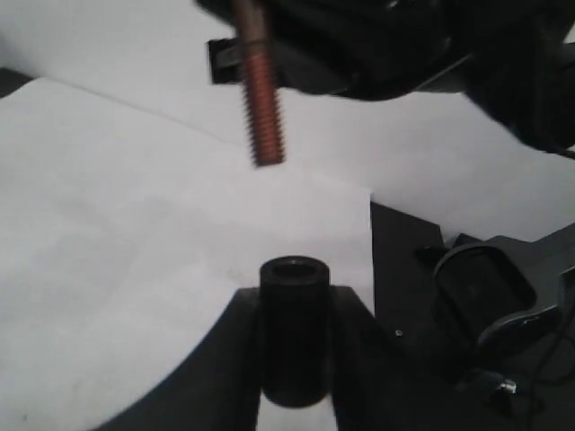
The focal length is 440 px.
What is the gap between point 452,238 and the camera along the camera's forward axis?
771 mm

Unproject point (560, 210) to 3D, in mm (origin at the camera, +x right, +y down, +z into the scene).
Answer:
(430, 22, 709)

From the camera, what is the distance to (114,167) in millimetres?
647

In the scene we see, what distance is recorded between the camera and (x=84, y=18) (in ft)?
2.11

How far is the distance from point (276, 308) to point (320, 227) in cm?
57.7

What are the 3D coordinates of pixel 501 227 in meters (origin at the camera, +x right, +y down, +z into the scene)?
(0.355, 0.052, 0.744)

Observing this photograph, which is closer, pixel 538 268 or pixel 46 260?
pixel 538 268

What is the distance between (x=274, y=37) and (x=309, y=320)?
0.12 metres

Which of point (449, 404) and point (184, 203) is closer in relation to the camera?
point (449, 404)

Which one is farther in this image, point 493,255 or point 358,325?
point 493,255

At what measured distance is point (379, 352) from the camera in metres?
0.08

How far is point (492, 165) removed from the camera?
0.68 metres

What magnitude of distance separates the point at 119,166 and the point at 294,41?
53.3 cm

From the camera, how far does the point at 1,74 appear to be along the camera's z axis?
0.72m

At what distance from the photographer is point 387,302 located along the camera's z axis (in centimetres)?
57.6

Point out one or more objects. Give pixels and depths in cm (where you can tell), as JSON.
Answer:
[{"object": "copper-coloured bolt", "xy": [259, 90]}, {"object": "black sleeve", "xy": [296, 328], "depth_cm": 10.1}]

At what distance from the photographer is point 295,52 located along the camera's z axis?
184 millimetres

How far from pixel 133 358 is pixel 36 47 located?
1.700 ft
